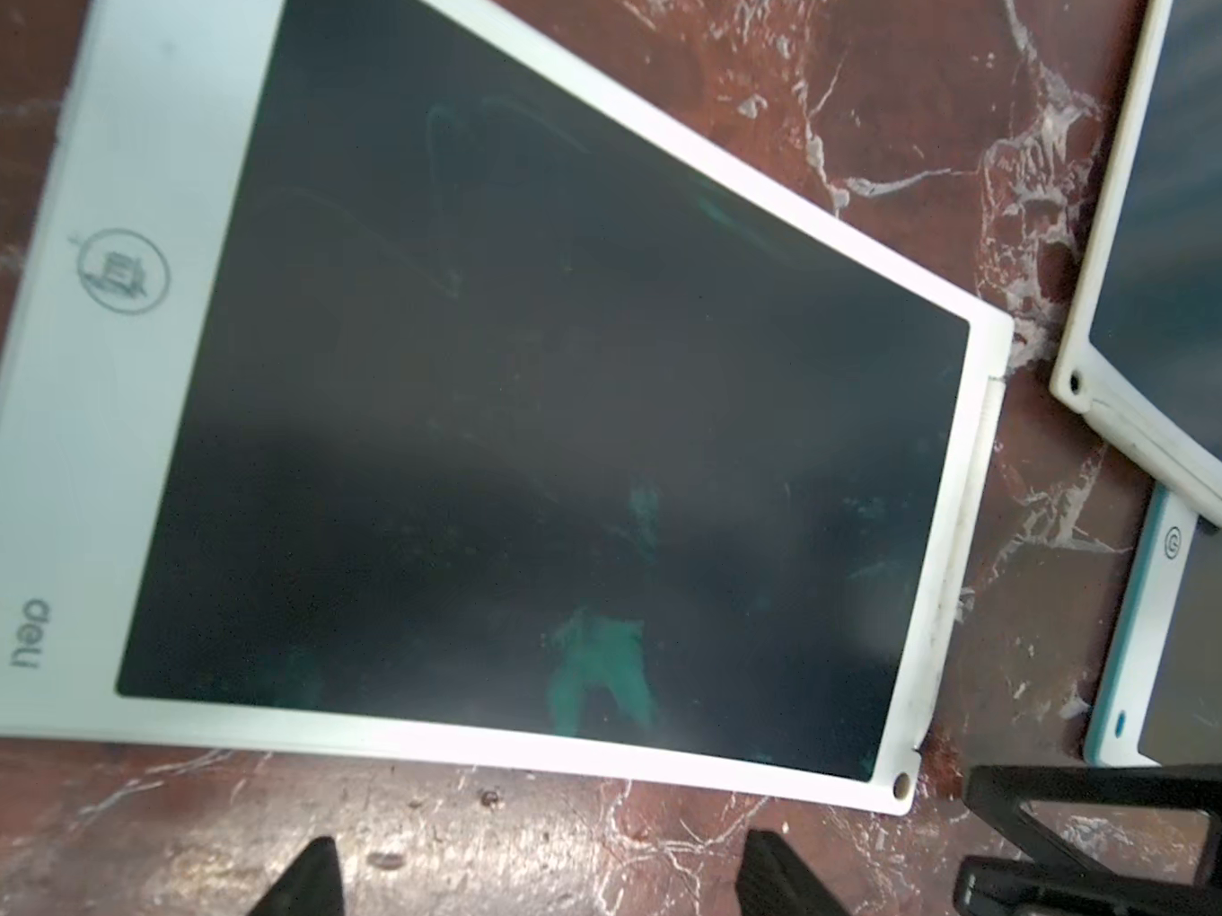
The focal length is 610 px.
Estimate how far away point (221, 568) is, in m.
0.12
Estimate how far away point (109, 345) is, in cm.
10.9
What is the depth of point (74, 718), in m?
0.11
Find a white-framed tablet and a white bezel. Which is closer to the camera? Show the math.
White-framed tablet: pixel (487, 444), depth ~ 13.9 cm
White bezel: pixel (158, 116), depth ~ 10.7 cm
Compare the depths: 10.7 < 13.9
Answer: white bezel
